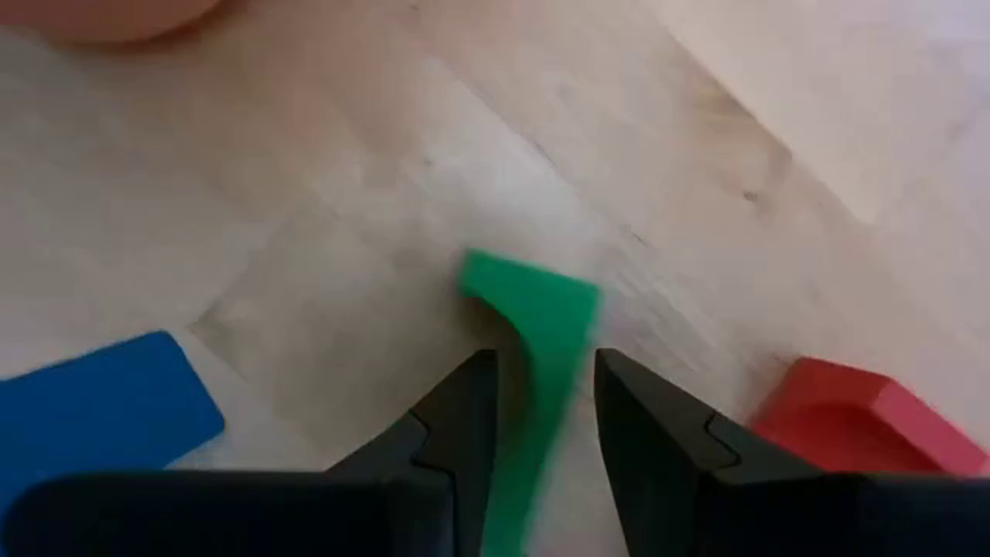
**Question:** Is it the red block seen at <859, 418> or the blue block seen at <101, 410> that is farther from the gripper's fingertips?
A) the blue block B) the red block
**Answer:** A

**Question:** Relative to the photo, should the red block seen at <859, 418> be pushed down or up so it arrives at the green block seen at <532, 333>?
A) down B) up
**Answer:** B

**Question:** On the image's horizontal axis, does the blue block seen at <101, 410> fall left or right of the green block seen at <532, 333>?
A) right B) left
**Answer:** B

